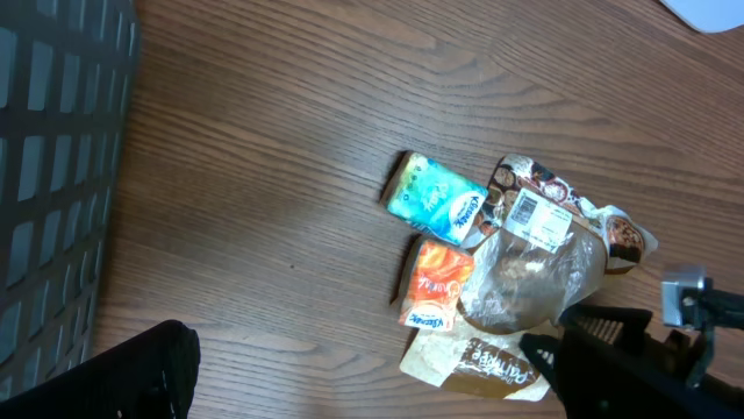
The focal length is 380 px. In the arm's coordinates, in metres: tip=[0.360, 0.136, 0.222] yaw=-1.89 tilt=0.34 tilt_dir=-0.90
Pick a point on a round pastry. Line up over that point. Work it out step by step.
Round pastry: pixel (529, 279)
Going straight down, the gripper lands at: (319, 204)
Offset right in the picture ≈ 0.190 m
Offset up in the picture ≈ -0.070 m
Picture right, in the arm's axes = (cos(yaw), sin(yaw)) = (cos(-1.89), sin(-1.89)) = (-0.314, -0.949)
Picture up, in the arm's axes = (-sin(yaw), cos(yaw)) = (0.949, -0.314)
Move = offset right × picture right + offset up × picture up = 0.190 × (-0.314, -0.949) + (-0.070) × (0.949, -0.314) = (-0.126, -0.158) m
New position = tip + move = (0.360, 0.136) + (-0.126, -0.158) = (0.234, -0.022) m
Distance to move = √((-0.126)² + (-0.158)²) = 0.202 m
Already lined up (within 0.02 m)? 0.202 ≥ 0.02, so no
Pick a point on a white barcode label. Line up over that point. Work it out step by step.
White barcode label: pixel (529, 212)
Going straight down, the gripper lands at: (319, 204)
Offset right in the picture ≈ 0.182 m
Offset up in the picture ≈ -0.007 m
Picture right, in the arm's axes = (cos(yaw), sin(yaw)) = (cos(-1.89), sin(-1.89)) = (-0.314, -0.949)
Picture up, in the arm's axes = (-sin(yaw), cos(yaw)) = (0.949, -0.314)
Move = offset right × picture right + offset up × picture up = 0.182 × (-0.314, -0.949) + (-0.007) × (0.949, -0.314) = (-0.064, -0.171) m
New position = tip + move = (0.360, 0.136) + (-0.064, -0.171) = (0.296, -0.035) m
Distance to move = √((-0.064)² + (-0.171)²) = 0.183 m
Already lined up (within 0.02 m)? 0.183 ≥ 0.02, so no
